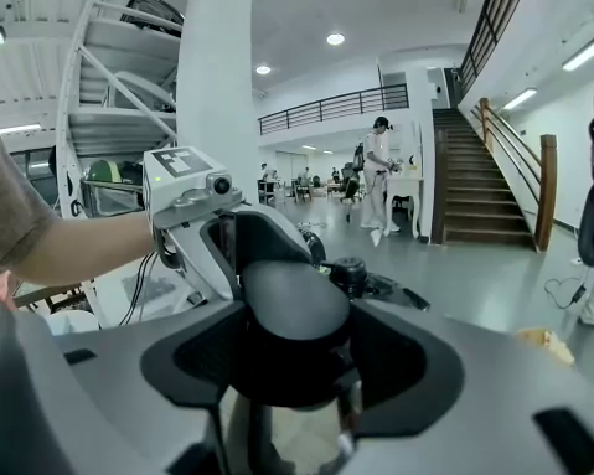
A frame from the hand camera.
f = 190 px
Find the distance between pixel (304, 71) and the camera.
5.06m
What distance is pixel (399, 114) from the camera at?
4.50m
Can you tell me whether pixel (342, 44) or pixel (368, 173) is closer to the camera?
Pixel (368, 173)
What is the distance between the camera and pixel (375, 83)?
4.61m
